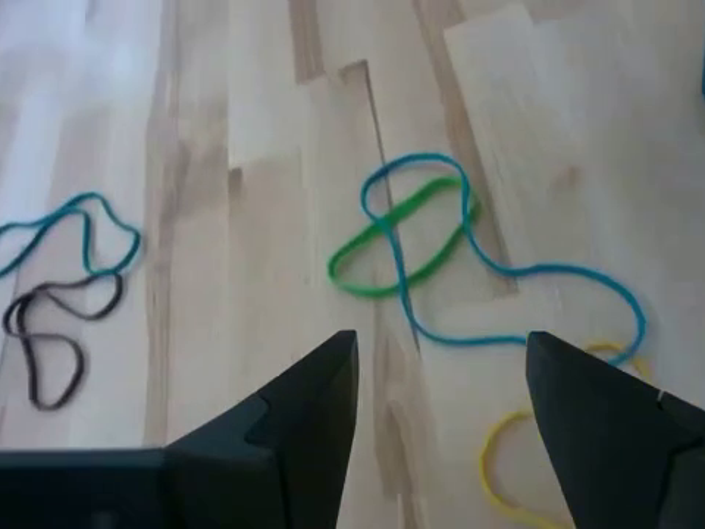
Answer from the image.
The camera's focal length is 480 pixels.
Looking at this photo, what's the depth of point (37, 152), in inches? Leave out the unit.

13.6

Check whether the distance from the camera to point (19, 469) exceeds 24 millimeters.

yes

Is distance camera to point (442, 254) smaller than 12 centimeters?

no

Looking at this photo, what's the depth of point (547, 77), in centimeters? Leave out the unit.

21.6

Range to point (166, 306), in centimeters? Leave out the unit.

24.7

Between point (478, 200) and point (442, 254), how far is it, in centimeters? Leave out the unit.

2.9

